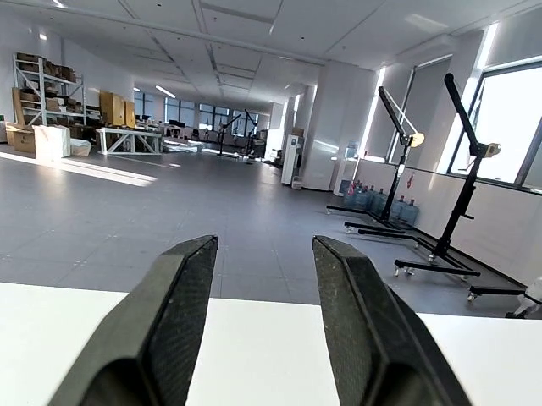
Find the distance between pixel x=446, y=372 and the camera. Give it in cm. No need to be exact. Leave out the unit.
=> 6
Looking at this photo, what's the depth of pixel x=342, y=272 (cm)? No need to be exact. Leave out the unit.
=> 7
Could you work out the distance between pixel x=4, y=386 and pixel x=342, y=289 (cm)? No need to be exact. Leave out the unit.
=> 41
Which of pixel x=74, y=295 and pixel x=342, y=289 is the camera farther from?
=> pixel x=74, y=295
